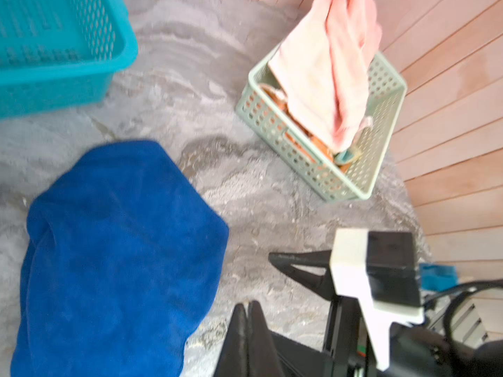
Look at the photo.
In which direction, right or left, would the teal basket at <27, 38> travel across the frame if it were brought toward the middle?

right

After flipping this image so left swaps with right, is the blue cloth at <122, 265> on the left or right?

right

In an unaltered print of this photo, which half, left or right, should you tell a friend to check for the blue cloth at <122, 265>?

left

